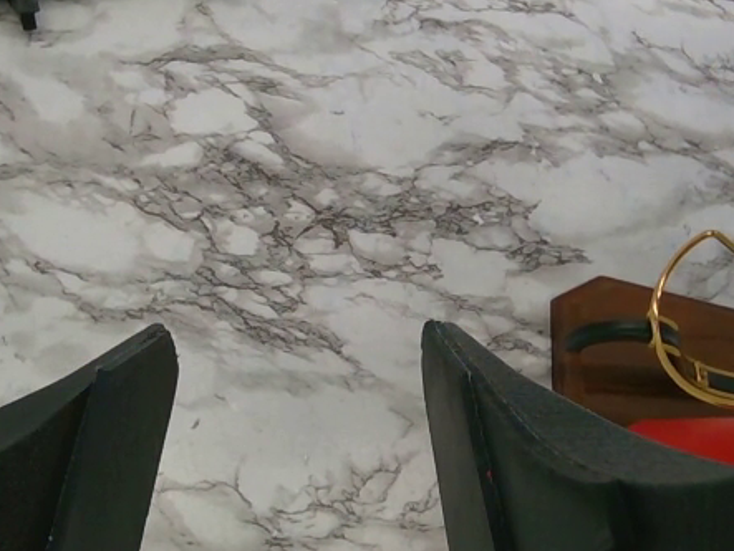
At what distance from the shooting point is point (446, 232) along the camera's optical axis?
45.9cm

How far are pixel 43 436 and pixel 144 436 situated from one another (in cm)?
4.1

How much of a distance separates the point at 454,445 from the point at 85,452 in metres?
0.061

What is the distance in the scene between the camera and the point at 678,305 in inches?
18.78

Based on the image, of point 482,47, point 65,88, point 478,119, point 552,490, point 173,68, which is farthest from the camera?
point 482,47

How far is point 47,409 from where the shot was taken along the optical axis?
0.090m

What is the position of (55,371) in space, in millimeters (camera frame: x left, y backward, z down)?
(170, -345, 52)

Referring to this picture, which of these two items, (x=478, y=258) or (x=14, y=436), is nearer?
(x=14, y=436)

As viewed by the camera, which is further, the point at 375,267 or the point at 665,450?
the point at 375,267

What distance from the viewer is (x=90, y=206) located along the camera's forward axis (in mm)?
387

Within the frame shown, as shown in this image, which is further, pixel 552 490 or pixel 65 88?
pixel 65 88

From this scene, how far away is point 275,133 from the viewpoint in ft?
1.472

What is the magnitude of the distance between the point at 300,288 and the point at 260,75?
0.168m

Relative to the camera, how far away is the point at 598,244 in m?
0.496

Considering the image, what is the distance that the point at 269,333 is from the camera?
391 millimetres

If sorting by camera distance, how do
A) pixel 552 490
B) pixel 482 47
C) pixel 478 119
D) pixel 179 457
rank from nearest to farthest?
pixel 552 490
pixel 179 457
pixel 478 119
pixel 482 47

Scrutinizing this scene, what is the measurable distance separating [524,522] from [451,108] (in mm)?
460

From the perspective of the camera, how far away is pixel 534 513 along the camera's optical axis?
0.245 feet

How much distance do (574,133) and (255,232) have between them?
11.15 inches

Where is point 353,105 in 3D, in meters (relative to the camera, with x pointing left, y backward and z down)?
(0.010, -0.479, -0.127)

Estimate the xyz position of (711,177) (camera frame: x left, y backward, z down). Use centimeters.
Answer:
(-29.2, -56.4, -8.3)

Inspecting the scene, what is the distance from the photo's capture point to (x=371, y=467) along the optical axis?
1.244 ft

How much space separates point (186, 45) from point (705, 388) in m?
0.420
